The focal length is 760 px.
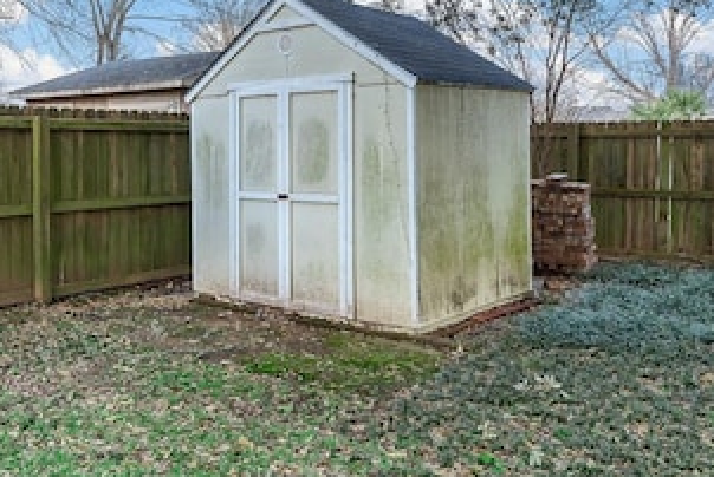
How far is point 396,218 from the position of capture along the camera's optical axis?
18.1ft

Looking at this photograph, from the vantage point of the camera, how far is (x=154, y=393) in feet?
14.2

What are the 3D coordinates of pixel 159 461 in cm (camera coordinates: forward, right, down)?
(342, -87, 96)

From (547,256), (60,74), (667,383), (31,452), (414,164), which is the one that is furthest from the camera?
(60,74)

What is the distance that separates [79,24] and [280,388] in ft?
38.9

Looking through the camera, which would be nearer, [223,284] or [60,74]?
[223,284]

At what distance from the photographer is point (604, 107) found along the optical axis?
2489 centimetres

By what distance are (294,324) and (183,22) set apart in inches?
535

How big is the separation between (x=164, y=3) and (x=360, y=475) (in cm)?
1608

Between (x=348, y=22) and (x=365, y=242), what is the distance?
174 centimetres

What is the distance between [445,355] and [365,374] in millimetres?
685

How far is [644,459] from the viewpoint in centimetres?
343

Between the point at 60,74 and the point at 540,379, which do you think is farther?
the point at 60,74

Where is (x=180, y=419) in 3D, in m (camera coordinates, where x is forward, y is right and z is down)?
(3.94, -0.90, 0.90)

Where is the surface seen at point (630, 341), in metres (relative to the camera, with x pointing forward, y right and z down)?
(5.22, 1.79, 0.65)

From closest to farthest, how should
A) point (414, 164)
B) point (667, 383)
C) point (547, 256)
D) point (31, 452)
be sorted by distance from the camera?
point (31, 452)
point (667, 383)
point (414, 164)
point (547, 256)

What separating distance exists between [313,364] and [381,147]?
5.39ft

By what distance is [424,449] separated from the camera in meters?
3.58

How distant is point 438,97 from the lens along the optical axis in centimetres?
557

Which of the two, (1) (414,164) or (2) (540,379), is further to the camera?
(1) (414,164)

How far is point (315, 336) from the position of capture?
18.6ft

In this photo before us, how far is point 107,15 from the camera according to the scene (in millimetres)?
16943

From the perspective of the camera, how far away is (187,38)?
17.9m
